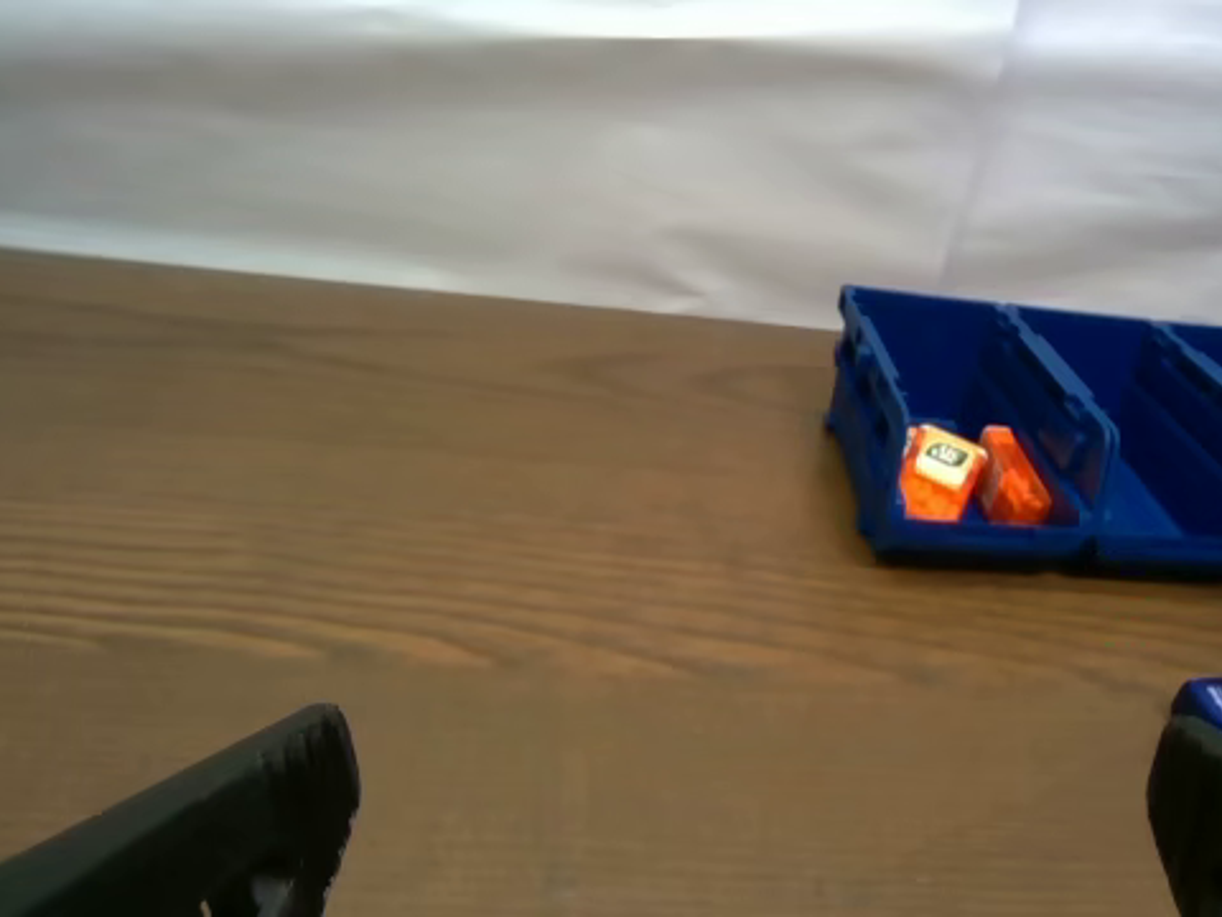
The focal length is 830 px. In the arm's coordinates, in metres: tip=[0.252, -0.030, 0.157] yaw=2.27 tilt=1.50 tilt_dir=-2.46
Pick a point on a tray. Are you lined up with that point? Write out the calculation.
Tray: at (1215, 520)
Going straight down, the gripper lands: below the picture
Error right in the picture ≈ 0.251 m
Error up in the picture ≈ 0.296 m
Picture right, in the arm's axes = (cos(yaw), sin(yaw)) = (cos(2.27), sin(2.27)) = (-0.644, 0.765)
Picture up, in the arm's axes = (-sin(yaw), cos(yaw)) = (-0.765, -0.644)
Move = error right × picture right + error up × picture up = 0.251 × (-0.644, 0.765) + 0.296 × (-0.765, -0.644) = (-0.388, 0.001) m
Goal = tip + move = (0.252, -0.030) + (-0.388, 0.001) = (-0.136, -0.029) m
Length of the move = √((-0.388)² + 0.001²) = 0.388 m
Lined up (within 0.02 m)? 0.388 ≥ 0.02, so no
